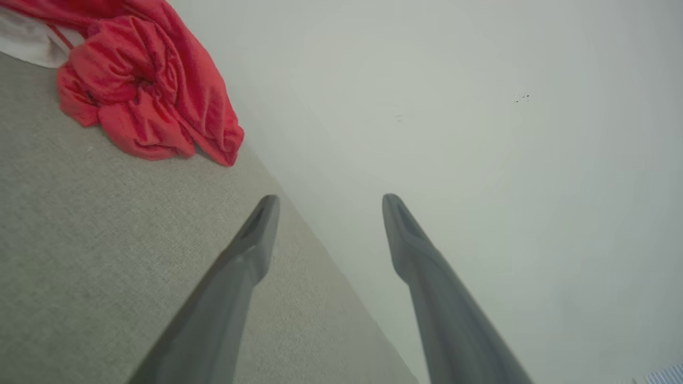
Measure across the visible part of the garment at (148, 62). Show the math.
True span ~ 11.2 cm
Opposite edges: (66, 112), (194, 36)
Span in pixels = sqrt((194 - 66)**2 + (112 - 36)**2) = 149 px
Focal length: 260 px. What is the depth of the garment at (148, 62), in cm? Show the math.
Distance = focal length * true span / span in pixels = 260 * 11.2 / 149 = 19.5 cm
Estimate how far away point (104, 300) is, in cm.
15.3
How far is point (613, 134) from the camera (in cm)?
58.3
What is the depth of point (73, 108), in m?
0.182
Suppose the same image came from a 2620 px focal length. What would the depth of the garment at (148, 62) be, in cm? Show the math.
Distance = focal length * true span / span in pixels = 2620 * 11.2 / 149 = 196.9 cm
